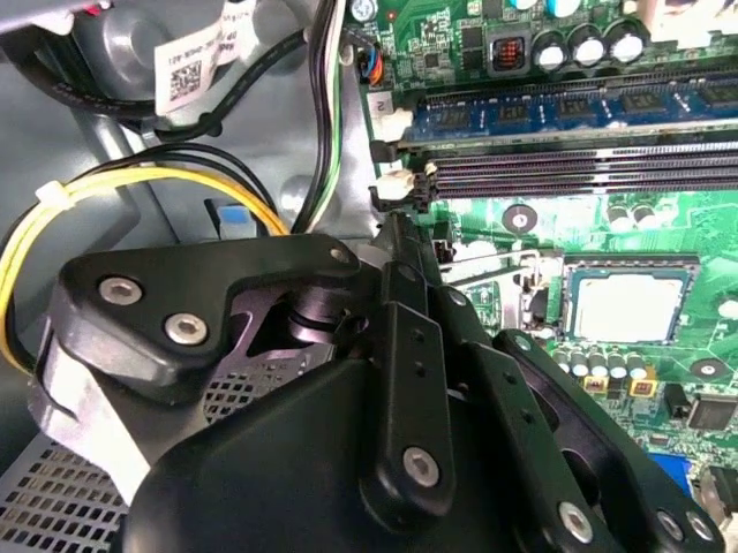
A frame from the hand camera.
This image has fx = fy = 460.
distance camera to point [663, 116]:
4 inches
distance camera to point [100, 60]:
7 inches
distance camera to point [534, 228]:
6 inches
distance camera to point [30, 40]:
4 inches
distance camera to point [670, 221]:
6 inches
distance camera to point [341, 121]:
6 inches
